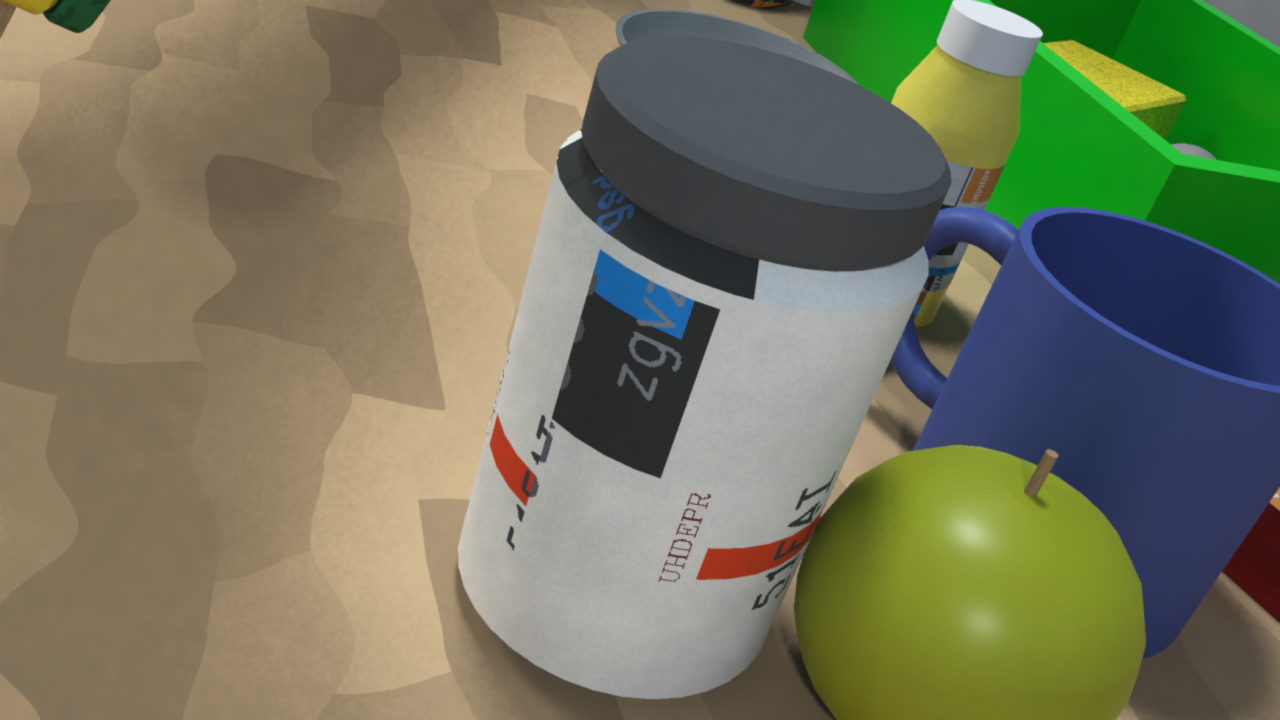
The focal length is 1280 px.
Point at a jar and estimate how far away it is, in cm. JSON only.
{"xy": [692, 359], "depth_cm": 21.7}
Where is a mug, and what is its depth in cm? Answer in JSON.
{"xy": [1118, 390], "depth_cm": 28.4}
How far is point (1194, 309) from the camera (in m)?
0.347
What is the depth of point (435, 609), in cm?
27.4
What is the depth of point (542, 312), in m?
0.234
